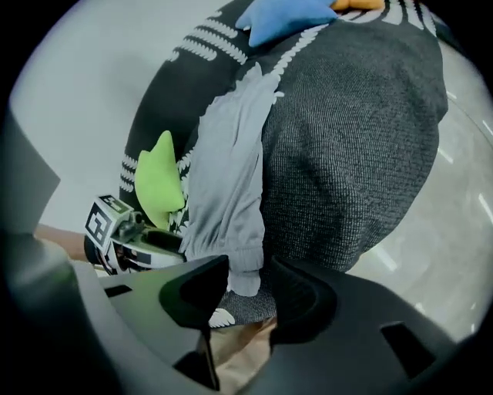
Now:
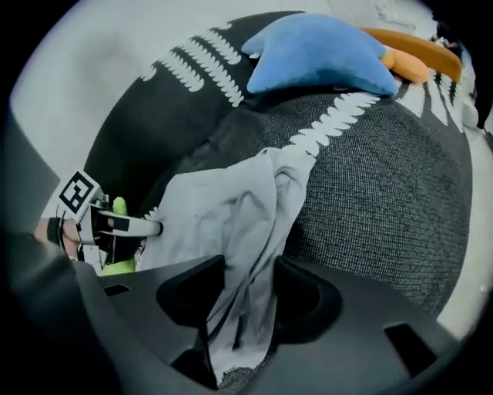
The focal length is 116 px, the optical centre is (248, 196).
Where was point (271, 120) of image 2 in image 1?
[268, 57]
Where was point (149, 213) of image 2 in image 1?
[193, 148]
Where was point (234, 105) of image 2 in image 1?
[242, 63]
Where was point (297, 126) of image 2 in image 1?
[282, 52]
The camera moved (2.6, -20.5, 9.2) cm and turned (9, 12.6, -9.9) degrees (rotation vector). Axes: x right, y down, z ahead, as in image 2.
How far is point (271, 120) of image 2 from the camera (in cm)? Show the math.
Same point in image 1: (268, 57)
Lens distortion: too large to triangulate
Estimated depth ≈ 17.9 cm
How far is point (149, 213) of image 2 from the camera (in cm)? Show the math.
Same point in image 1: (193, 148)
Lens distortion: too large to triangulate
Estimated depth ≈ 27.2 cm
